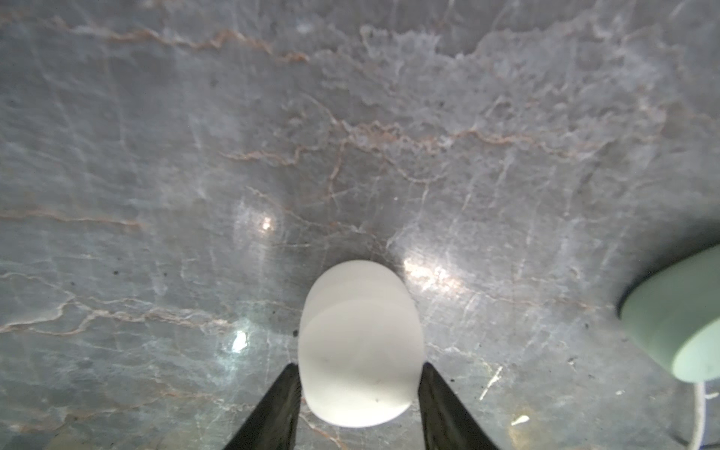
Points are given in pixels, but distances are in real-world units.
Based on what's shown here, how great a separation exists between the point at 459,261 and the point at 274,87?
0.271 feet

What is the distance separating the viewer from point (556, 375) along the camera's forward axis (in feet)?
0.430

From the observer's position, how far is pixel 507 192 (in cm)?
8.5

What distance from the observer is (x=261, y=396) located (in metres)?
0.124

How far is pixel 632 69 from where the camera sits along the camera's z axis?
0.232 ft

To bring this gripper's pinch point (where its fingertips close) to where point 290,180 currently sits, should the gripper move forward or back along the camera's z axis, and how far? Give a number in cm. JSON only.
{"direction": "back", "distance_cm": 1.7}

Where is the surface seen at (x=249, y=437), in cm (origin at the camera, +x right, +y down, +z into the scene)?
(-2.6, 4.8, 6.2)

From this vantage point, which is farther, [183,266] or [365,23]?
[183,266]

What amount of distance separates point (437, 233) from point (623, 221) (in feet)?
0.227

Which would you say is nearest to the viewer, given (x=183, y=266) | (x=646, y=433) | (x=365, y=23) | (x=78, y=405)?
(x=365, y=23)

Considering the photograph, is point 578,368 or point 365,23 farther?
point 578,368

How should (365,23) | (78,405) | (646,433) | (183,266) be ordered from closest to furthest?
(365,23)
(183,266)
(78,405)
(646,433)

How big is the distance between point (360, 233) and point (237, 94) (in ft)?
0.173

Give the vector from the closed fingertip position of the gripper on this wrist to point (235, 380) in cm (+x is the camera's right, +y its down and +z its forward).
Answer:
(-5.7, 1.6, 2.2)

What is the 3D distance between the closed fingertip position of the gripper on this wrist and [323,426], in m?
0.070

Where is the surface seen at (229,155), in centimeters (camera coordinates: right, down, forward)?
(-3.8, -2.0, 7.4)

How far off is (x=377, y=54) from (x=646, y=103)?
0.082 meters

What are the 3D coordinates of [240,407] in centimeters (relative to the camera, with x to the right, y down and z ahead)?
(-5.9, 8.5, 12.7)

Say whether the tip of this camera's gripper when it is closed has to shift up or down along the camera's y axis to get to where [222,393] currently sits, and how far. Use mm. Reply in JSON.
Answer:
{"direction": "down", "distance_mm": 24}

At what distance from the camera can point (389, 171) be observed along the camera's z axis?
79 mm

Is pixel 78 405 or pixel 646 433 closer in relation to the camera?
pixel 78 405

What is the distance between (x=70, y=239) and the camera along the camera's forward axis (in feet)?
0.269

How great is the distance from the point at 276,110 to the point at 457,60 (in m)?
0.050

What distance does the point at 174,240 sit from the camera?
84 millimetres

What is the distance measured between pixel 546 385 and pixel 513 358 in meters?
0.033

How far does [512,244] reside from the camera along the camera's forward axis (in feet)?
0.308

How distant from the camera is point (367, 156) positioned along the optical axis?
77 mm
